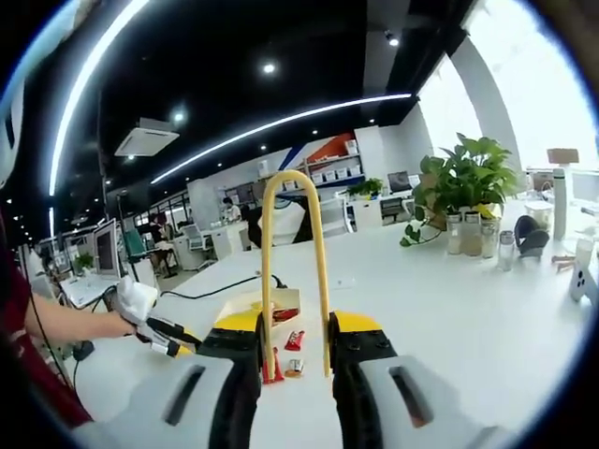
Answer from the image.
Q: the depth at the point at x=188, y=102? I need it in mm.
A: 2341 millimetres
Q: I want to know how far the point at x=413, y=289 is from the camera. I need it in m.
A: 0.37 metres
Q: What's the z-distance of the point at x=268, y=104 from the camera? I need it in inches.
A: 124 inches
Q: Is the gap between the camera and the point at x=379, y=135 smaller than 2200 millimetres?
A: No
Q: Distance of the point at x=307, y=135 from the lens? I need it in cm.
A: 490 centimetres
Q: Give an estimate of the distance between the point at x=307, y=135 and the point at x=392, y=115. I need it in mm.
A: 2375 millimetres
